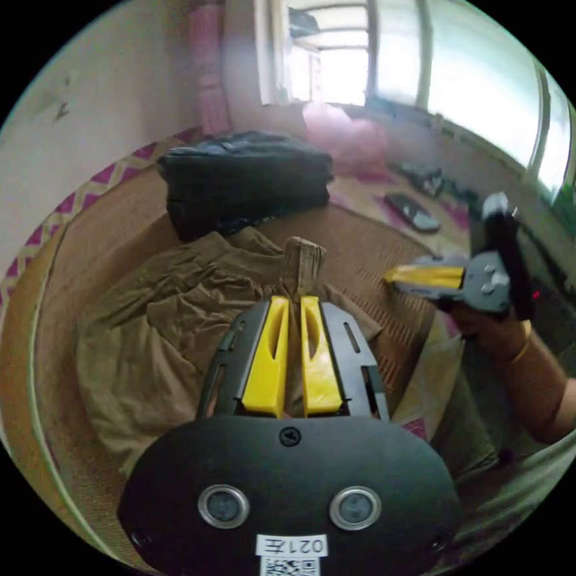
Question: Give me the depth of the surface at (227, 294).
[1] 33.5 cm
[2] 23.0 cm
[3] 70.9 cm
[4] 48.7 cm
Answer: [2]

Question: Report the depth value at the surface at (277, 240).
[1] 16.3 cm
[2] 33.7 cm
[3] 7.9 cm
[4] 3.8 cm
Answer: [2]

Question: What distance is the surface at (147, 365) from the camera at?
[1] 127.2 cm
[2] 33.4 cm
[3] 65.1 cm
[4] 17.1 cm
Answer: [4]

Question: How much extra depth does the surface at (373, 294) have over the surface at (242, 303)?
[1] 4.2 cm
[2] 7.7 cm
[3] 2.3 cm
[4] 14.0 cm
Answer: [1]

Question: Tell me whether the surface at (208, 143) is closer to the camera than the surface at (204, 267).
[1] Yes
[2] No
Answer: [2]

